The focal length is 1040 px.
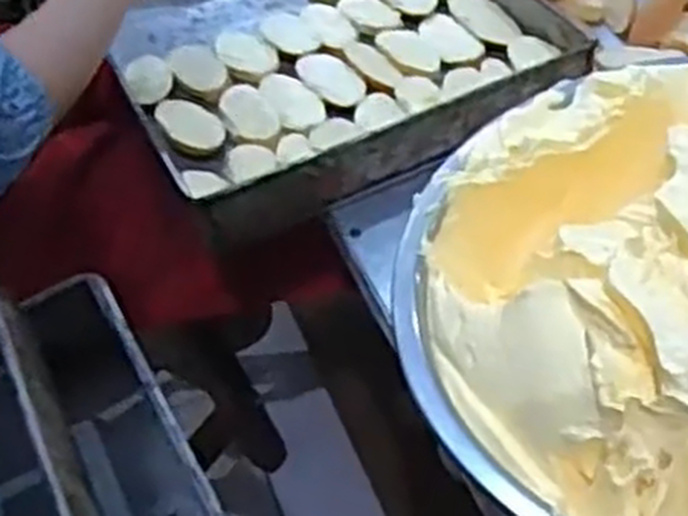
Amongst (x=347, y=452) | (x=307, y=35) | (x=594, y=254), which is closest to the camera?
(x=594, y=254)

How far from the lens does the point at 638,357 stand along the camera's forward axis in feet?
1.522

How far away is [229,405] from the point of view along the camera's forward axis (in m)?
1.327

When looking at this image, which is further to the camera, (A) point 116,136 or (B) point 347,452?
(B) point 347,452

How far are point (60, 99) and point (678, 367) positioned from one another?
0.518 meters

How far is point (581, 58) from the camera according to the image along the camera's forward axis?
2.722ft

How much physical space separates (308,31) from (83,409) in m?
0.536

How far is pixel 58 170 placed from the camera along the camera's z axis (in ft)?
2.860

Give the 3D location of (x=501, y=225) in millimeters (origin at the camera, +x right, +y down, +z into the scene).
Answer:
(99, -21, 647)

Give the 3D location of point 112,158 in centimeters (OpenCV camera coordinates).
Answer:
(-19.3, -8.5, 89.9)

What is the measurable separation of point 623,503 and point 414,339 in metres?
0.137

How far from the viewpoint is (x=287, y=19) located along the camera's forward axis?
102.2 centimetres

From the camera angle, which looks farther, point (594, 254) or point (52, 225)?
point (52, 225)

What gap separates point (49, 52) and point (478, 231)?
1.133 ft

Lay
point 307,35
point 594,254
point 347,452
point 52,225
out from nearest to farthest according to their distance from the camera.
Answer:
1. point 594,254
2. point 52,225
3. point 307,35
4. point 347,452

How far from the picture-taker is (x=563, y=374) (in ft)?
1.577

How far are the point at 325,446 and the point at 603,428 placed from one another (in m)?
0.971

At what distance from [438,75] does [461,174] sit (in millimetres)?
307

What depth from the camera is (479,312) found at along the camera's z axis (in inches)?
21.35

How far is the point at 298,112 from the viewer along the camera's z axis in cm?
89.3

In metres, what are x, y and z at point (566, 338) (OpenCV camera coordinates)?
(0.105, 0.038, 0.485)

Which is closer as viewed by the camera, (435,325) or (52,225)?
(435,325)

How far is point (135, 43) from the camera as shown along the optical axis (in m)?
1.027
